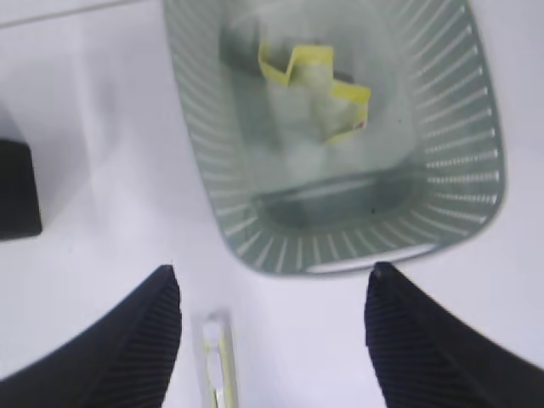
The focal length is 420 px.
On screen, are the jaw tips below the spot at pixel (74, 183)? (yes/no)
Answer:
Yes
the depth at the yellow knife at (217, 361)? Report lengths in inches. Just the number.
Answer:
11.7
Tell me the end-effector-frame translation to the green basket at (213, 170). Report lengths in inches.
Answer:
1.3 to the left / 1.1 down / 6.0 forward
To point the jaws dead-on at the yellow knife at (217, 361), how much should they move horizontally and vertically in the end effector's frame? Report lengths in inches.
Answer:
1.4 to the left / 6.3 down
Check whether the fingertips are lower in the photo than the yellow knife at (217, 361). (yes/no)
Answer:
No
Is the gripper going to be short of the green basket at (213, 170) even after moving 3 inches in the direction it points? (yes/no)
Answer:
Yes
